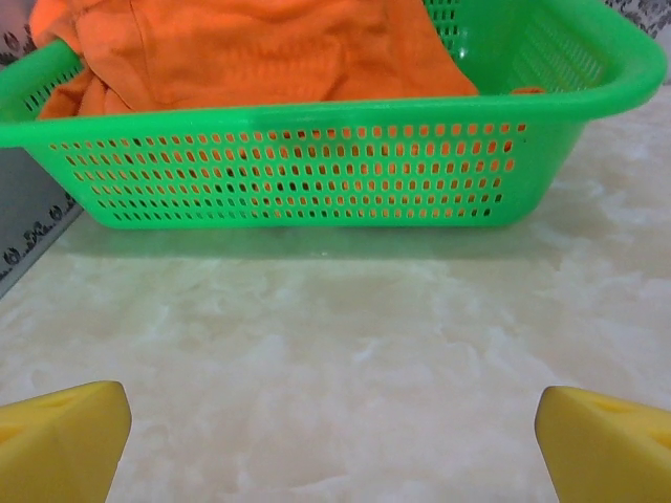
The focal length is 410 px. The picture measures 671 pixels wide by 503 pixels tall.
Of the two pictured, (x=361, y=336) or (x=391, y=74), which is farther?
(x=391, y=74)

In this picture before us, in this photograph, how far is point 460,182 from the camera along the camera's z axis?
21.6 cm

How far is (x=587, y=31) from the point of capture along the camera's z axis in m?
0.233

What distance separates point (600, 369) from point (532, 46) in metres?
0.243

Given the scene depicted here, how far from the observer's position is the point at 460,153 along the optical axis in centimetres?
19.9

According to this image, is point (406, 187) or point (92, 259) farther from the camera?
point (92, 259)

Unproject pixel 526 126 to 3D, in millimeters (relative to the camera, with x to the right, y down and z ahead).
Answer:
(89, -58, 183)

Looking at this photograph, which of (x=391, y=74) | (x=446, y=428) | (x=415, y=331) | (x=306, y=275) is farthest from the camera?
(x=391, y=74)

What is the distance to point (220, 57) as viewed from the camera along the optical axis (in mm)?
319

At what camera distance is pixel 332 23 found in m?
0.326

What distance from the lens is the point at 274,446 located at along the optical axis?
17.0cm

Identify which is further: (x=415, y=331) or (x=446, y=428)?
(x=415, y=331)

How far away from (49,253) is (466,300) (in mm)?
273

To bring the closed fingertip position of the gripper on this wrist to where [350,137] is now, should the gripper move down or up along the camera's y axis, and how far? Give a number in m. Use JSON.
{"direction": "up", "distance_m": 0.090}

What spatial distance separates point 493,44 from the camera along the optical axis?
1.130ft

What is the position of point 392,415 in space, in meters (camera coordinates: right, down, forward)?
(0.027, 0.068, 0.175)

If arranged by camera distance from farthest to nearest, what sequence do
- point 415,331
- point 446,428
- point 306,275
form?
point 306,275, point 415,331, point 446,428

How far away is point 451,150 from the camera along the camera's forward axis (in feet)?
0.650

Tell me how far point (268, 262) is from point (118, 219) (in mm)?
108

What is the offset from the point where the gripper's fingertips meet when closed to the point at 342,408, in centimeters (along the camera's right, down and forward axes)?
(0.5, 3.3, 8.6)

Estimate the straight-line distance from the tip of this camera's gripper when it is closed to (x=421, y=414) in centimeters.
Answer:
9.5

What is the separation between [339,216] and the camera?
24.8 cm

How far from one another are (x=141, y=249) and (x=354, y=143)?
0.165 metres

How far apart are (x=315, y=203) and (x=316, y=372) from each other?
9.6cm

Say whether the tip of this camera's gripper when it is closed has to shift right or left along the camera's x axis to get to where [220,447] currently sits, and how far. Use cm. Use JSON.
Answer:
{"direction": "left", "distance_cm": 4.6}

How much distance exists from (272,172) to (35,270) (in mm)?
180

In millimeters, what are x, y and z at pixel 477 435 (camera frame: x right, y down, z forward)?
(60, 73, 165)
